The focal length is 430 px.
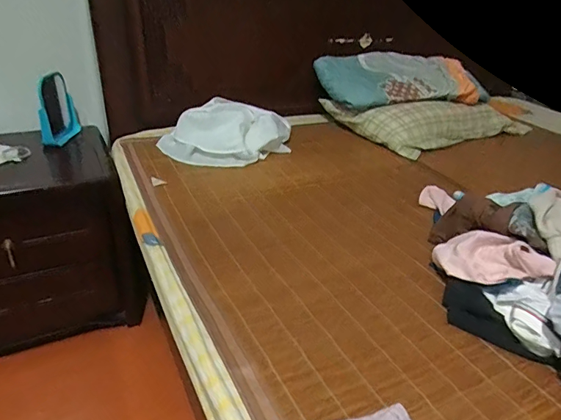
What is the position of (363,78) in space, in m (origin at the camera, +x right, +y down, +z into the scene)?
(0.255, -0.405, 1.315)

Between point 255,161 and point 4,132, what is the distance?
0.747m

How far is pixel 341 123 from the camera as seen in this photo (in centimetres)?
141.0

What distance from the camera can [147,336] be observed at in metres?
1.201

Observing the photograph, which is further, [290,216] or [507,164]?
[507,164]

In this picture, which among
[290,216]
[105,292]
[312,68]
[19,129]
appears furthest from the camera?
[312,68]

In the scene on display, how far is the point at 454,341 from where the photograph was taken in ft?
2.007

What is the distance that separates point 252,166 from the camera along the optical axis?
1086 millimetres

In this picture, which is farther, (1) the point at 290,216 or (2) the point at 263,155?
(2) the point at 263,155

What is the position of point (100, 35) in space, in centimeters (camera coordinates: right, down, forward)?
(-49.9, -48.3, 117.7)

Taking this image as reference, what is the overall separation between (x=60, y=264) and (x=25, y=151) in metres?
0.294

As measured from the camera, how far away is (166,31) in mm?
1221

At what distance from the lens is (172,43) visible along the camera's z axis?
1.243 m

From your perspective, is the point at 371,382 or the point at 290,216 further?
the point at 290,216

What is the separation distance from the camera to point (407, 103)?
1.304m

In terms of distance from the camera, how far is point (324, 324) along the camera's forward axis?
0.629 metres

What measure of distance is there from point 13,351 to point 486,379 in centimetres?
112.7

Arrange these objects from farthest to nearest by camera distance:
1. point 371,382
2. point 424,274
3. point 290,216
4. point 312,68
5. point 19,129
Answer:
point 312,68
point 19,129
point 290,216
point 424,274
point 371,382

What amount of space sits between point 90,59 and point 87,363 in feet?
2.810

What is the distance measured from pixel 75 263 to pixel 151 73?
1.909ft

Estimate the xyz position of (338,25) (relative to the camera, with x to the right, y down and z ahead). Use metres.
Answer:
(0.197, -0.623, 1.434)

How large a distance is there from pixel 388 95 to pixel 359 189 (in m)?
0.440

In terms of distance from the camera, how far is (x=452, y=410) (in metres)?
0.513
